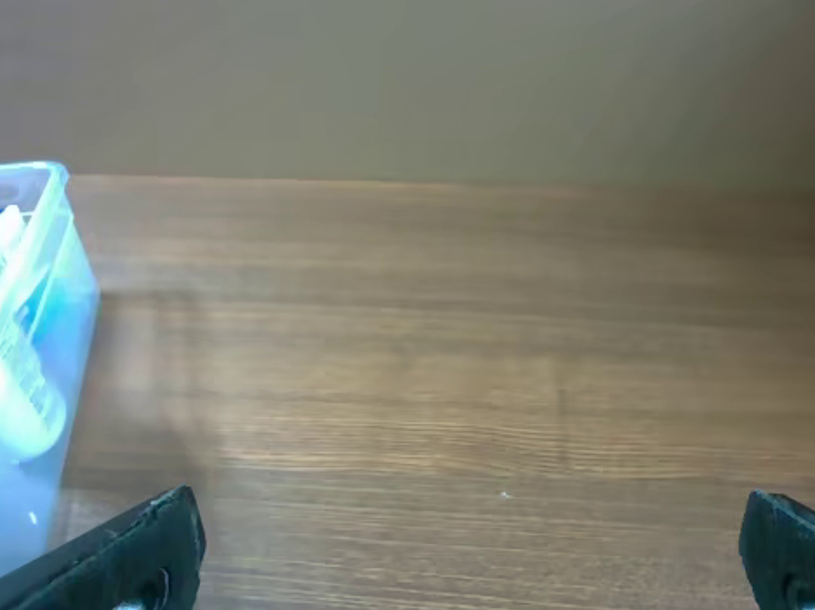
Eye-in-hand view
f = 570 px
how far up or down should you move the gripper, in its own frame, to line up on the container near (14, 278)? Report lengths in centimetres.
Down by 2.5 centimetres.
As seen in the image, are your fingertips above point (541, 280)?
No.
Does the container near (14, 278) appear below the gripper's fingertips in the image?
No.
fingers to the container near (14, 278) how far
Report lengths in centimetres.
Roughly 28.6 centimetres.
